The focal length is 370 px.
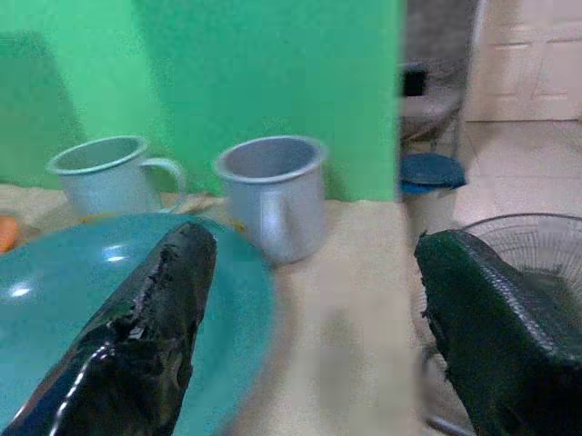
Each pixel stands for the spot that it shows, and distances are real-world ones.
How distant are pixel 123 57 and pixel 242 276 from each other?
0.847 feet

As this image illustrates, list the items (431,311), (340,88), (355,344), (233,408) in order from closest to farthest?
1. (431,311)
2. (233,408)
3. (355,344)
4. (340,88)

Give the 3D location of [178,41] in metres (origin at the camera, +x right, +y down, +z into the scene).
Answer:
(-0.100, -0.157, 0.331)

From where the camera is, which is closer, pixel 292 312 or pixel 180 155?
pixel 292 312

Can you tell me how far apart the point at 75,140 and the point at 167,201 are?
0.511 feet

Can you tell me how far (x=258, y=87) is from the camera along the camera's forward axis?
33.2 cm

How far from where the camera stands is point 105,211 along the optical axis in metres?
0.32

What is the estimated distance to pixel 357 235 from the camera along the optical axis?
32.4cm

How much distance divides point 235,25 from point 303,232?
0.18 metres

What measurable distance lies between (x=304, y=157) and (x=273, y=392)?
0.18m

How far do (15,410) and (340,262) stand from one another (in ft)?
0.74

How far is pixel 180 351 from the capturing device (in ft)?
0.24

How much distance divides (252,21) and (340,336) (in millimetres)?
256

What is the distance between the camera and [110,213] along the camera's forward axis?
32.2 centimetres

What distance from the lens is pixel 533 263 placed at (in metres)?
0.70

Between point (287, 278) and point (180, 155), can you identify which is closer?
point (287, 278)

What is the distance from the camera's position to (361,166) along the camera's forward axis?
347 millimetres

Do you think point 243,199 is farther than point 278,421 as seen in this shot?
Yes

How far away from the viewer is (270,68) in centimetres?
32.0

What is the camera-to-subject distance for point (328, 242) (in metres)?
0.32

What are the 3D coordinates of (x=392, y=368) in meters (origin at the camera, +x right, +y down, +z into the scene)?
(0.060, 0.090, 0.214)

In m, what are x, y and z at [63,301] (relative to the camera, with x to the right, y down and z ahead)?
(-0.166, 0.063, 0.269)

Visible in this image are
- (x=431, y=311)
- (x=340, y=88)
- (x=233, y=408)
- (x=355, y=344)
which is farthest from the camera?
(x=340, y=88)
